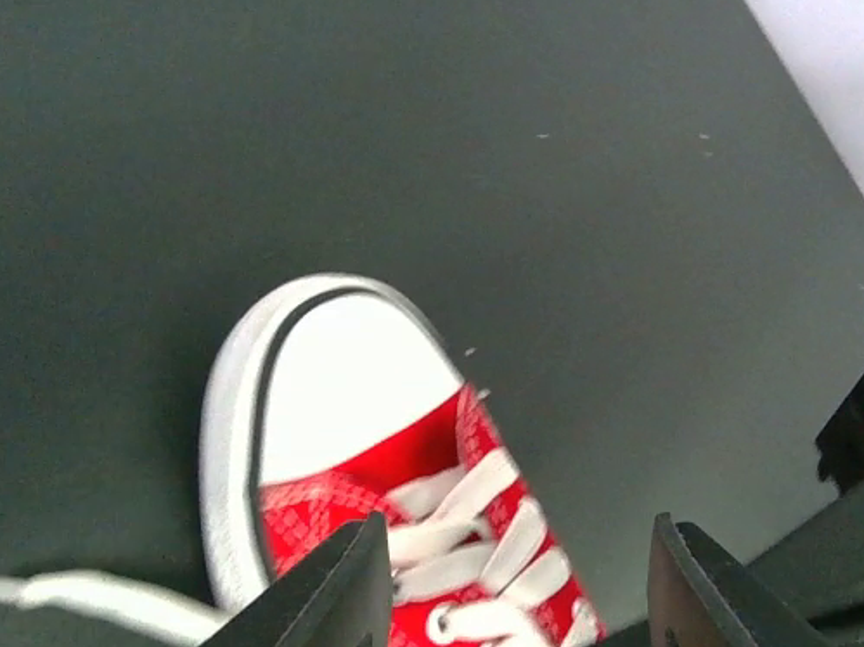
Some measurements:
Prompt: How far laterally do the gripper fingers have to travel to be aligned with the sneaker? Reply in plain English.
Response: For the sneaker: 4.7 cm left.

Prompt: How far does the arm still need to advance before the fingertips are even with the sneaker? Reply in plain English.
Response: 7.7 cm ahead.

